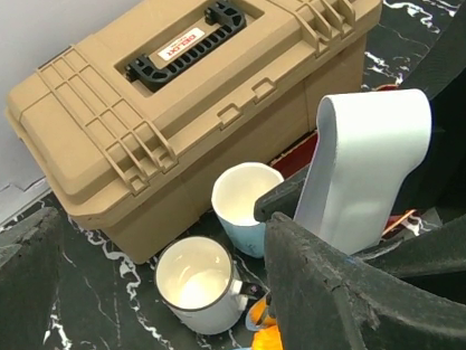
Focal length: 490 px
Considering only width, is the white mug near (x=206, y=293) too wide to pass between fingers opened to 4.6cm? Return a boolean.
true
What is the camera-frame offset (left/right, up/down, forward/back) of the white mug near (x=206, y=293) relative to the small white label near (x=196, y=32)? In cm, please. Positive means right and up and forward.
[0.6, -29.4, -7.4]
camera frame: the location of the tan toolbox near (x=179, y=97) relative to the small white label near (x=196, y=32), as left/right, up/down, forward/back distances? In cm, please. Count right and up and forward as positive.
[-2.2, -8.9, -7.7]
